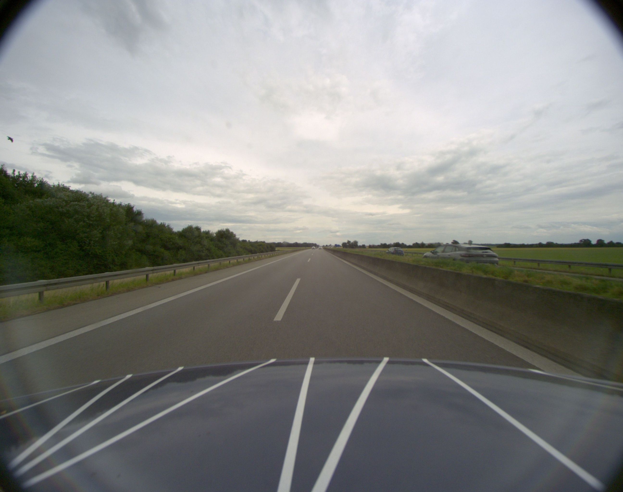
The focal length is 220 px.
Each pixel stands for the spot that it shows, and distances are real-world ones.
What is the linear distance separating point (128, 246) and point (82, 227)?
18.5ft

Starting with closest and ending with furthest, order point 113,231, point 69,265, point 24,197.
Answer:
point 69,265, point 113,231, point 24,197

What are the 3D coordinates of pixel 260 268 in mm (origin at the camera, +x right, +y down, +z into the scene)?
(-4120, 1567, 17366)

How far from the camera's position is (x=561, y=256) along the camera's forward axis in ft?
22.5

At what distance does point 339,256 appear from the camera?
30.7 meters

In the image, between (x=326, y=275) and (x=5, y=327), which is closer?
(x=5, y=327)

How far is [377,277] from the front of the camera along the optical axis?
35.5ft

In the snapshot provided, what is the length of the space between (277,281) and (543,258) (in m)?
9.76

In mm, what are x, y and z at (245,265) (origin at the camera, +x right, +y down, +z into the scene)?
(-6159, 1593, 20065)

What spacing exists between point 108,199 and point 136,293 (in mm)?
28235

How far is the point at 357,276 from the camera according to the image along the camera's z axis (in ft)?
36.8

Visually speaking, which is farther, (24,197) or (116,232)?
(24,197)

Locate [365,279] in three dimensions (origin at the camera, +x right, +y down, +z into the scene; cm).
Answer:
(252, 147, 1044)

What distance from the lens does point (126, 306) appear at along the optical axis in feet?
21.7

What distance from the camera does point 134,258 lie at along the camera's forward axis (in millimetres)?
31847

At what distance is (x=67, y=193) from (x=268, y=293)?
113 feet

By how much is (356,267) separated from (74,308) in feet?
46.3

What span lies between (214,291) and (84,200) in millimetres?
30774

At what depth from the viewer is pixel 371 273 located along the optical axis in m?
12.3

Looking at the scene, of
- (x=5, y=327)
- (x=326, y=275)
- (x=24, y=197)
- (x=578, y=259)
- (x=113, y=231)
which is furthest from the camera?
(x=24, y=197)

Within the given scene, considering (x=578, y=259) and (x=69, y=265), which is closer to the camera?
(x=578, y=259)

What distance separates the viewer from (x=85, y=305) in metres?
6.80

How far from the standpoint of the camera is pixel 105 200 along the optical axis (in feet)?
89.7
